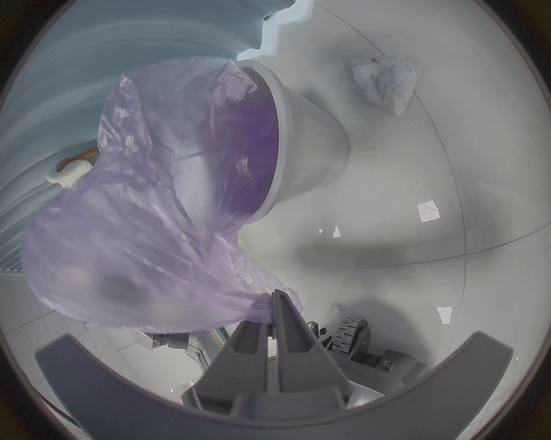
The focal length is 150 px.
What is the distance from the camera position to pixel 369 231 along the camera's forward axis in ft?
0.981

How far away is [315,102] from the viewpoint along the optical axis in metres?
0.295

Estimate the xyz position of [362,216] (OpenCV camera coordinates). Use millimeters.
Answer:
(196, -9, 304)

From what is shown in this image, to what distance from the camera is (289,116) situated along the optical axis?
11.4 cm

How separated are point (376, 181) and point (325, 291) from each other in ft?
1.182

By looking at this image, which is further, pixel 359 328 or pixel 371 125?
pixel 359 328

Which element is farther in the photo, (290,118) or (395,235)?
(395,235)

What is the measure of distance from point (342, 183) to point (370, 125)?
13.9 centimetres

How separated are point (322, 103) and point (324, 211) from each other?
0.877 ft

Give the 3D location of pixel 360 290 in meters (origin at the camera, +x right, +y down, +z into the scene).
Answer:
(0.232, 0.189, 0.344)

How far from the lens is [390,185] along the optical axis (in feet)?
0.800

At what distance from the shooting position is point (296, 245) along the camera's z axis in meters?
0.483

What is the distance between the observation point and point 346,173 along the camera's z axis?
30.6 cm

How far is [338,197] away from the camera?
0.335 m

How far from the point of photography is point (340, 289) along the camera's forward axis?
15.42 inches

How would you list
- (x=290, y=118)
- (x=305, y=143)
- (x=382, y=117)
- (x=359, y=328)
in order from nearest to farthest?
(x=290, y=118) < (x=305, y=143) < (x=382, y=117) < (x=359, y=328)

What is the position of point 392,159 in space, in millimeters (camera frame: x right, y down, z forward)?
(227, -116, 227)

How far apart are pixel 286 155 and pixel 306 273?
44.0cm

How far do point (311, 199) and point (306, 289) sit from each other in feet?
1.058

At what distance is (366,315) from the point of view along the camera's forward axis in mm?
344

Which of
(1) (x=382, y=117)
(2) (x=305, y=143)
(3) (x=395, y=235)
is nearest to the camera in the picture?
(2) (x=305, y=143)

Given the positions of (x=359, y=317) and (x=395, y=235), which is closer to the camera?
(x=395, y=235)

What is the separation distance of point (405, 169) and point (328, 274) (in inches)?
13.18
